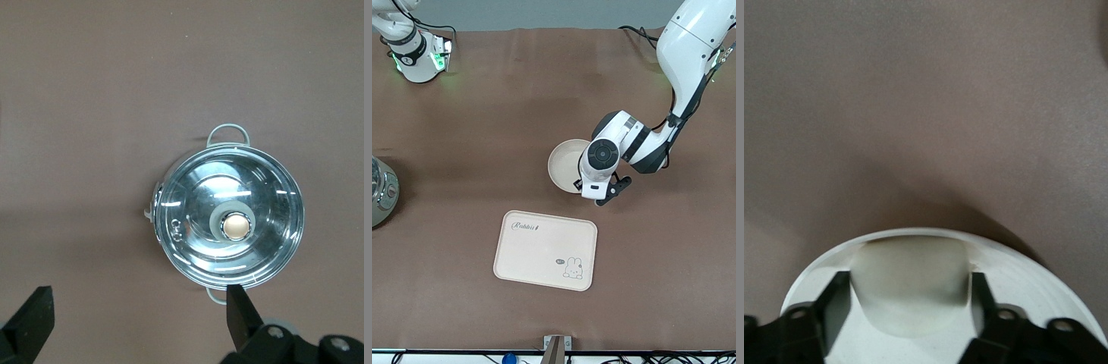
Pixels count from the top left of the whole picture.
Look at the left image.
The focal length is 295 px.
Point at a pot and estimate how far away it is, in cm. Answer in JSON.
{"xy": [229, 223], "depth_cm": 43.2}
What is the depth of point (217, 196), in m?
0.56
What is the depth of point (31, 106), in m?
0.61
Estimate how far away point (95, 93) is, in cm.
60.2
